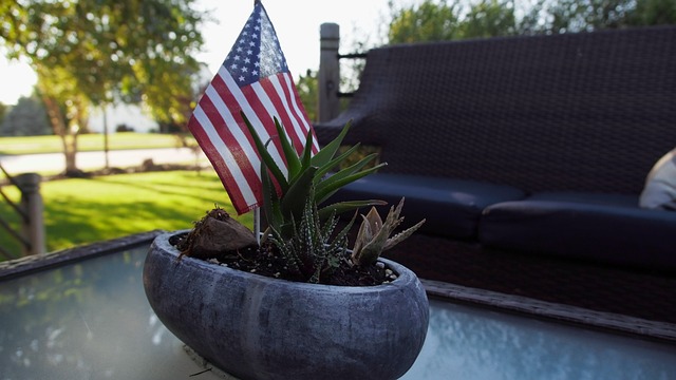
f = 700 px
**Question:** How far into the scene is the wooden post near (329, 72), counting from the camera, in metres? Round it. Number only.
**Answer:** 3.3

**Question:** Tell me the distance from the viewpoint to the sofa seat cushion near (431, 201). Answer in metres. Round it. Number only.
**Answer:** 2.1

**Question:** Which is at less depth: the spot at pixel (443, 57) or the spot at pixel (334, 292)?
**Answer:** spot at pixel (334, 292)

**Question:** How far off is the sofa seat cushion near (431, 201) from the wooden post near (329, 72), in metres? Round it. Number only.
**Answer:** 1.4

**Question:** Please report the distance between the lens and the spot at pixel (584, 289). Answer in metres. Round it. Number only.
**Answer:** 1.9

